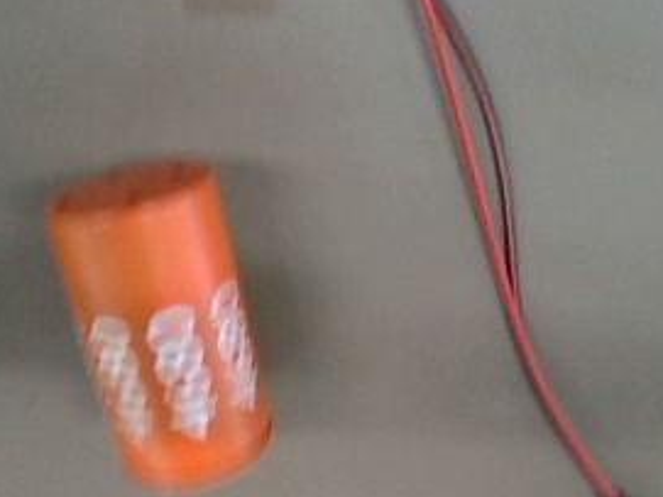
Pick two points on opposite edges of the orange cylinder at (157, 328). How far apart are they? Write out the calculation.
Physical span ≈ 4.4 cm
Endpoints: (83, 347), (242, 307)
Span in the image = √((242 - 83)² + (347 - 307)²) = 164 px
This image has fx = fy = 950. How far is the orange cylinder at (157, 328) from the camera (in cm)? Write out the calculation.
Distance = focal length · physical span / span in the image = 950 · 4.4 / 164 = 25.5 cm
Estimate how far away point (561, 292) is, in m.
0.27
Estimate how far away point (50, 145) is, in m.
0.27
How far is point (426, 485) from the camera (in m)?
0.30
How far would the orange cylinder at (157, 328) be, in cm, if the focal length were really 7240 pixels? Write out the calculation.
Distance = focal length · physical span / span in the image = 7240 · 4.4 / 164 = 194.2 cm
